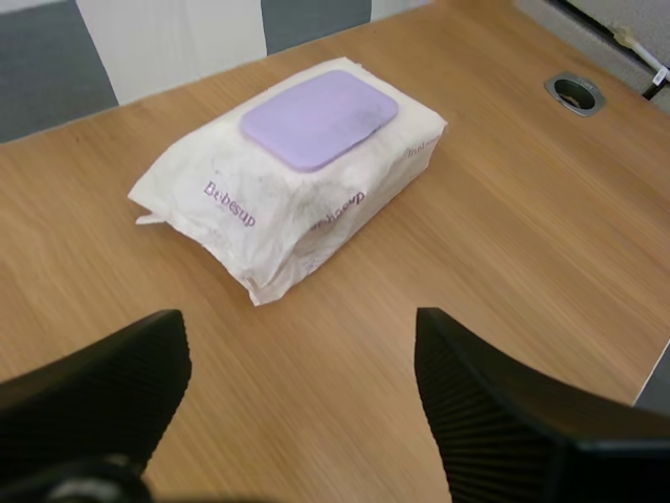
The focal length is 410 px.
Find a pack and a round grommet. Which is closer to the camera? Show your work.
Pack: pixel (284, 210), depth: about 25.0 cm
Round grommet: pixel (573, 92), depth: about 50.7 cm
Comparison: 25.0 < 50.7
Closer to the camera: pack
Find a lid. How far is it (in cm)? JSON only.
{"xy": [319, 117], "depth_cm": 27.7}
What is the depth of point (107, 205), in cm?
29.7
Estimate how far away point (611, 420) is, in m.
0.053
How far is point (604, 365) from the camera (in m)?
0.311
